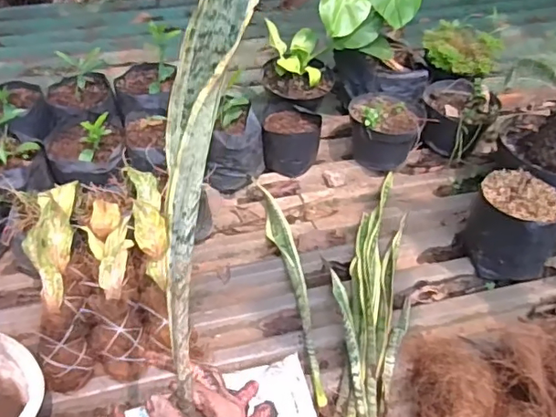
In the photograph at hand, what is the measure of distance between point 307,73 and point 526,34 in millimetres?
999

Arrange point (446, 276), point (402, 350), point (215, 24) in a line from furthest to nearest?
point (446, 276), point (402, 350), point (215, 24)

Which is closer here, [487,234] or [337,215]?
[487,234]

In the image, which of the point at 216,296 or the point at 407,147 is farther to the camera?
the point at 407,147

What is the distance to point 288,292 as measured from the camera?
1.02 meters

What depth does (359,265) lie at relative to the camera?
1.05m

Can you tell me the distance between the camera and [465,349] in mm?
930

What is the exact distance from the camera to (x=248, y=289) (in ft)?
3.38

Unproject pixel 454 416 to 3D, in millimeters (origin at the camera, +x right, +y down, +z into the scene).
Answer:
(244, 289, 778)

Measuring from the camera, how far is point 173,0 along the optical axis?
179.7 cm

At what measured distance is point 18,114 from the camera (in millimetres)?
1059

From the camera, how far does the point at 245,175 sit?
1.17 m

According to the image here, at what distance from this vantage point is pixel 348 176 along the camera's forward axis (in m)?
1.23

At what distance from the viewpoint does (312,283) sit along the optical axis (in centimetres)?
104.1

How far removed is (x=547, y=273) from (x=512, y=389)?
33.5 centimetres

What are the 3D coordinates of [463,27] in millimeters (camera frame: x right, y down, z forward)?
(479, -468, 1407)

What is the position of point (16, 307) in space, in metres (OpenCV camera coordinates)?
(-0.469, 0.178, 0.968)

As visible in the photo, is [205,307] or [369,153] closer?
[205,307]

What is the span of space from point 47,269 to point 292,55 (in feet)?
2.35

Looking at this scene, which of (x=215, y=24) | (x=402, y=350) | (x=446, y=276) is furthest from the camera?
(x=446, y=276)

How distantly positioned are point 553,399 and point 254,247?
0.56 metres

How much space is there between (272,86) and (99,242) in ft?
1.88

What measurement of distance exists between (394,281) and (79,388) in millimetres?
579
